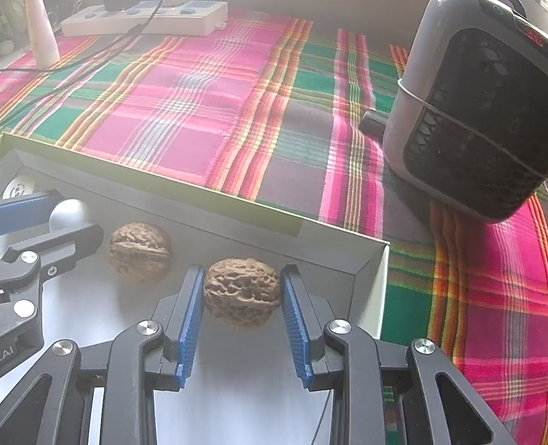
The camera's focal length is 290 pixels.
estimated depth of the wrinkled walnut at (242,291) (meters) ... 0.106
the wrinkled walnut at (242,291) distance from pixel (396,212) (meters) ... 0.111
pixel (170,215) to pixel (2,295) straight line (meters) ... 0.089
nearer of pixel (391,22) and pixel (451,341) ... pixel (451,341)
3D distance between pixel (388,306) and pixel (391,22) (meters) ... 0.421
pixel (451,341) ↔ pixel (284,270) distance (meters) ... 0.107
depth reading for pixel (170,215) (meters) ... 0.136
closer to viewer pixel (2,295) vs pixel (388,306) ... pixel (2,295)
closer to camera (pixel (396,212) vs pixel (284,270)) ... pixel (284,270)
